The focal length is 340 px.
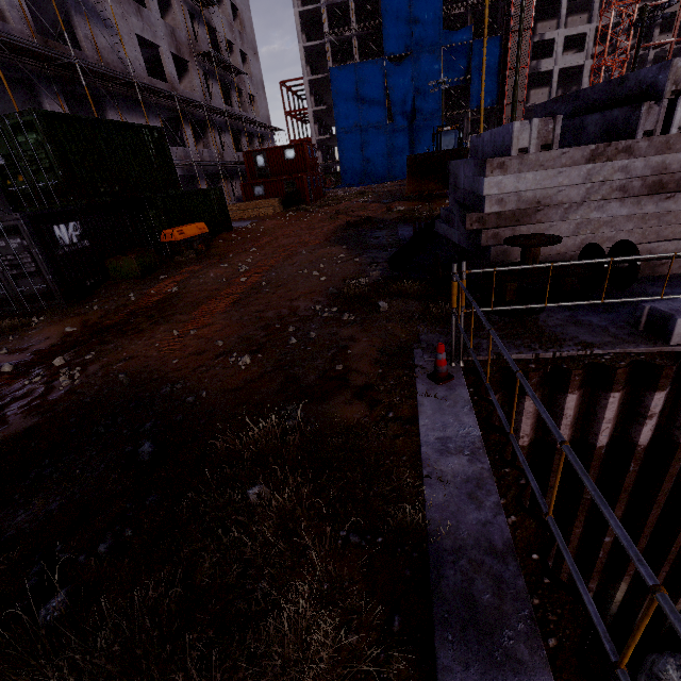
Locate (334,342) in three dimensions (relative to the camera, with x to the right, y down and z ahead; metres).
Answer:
(-0.10, 0.03, 5.72)

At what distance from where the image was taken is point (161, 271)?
1245 centimetres

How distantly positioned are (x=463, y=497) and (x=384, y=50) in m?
62.3

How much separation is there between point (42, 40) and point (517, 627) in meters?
24.8

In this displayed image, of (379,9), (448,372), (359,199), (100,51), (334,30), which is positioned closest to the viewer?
(448,372)

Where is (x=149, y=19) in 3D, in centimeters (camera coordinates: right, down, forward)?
(-1270, -2133, 2264)

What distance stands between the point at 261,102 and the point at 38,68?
33376 millimetres

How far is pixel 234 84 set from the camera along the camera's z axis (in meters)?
34.8

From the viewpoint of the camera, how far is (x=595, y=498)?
1334 mm

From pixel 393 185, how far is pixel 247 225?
28.1m

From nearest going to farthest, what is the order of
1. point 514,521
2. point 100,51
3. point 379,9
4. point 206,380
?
point 514,521
point 206,380
point 100,51
point 379,9

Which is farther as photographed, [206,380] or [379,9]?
[379,9]

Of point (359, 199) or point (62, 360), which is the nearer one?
point (62, 360)

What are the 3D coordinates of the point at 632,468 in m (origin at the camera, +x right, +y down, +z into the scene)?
(4.10, 1.80, 4.78)

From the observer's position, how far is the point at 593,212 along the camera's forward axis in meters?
6.14

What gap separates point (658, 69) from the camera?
212 inches

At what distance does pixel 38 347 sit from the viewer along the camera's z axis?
759 centimetres

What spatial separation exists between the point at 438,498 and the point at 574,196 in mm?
6070

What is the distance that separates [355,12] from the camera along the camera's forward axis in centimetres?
5109

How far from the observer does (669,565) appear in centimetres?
560

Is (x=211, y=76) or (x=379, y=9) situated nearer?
(x=211, y=76)

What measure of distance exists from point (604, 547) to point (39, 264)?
1413 centimetres

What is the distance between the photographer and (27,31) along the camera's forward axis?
14648mm
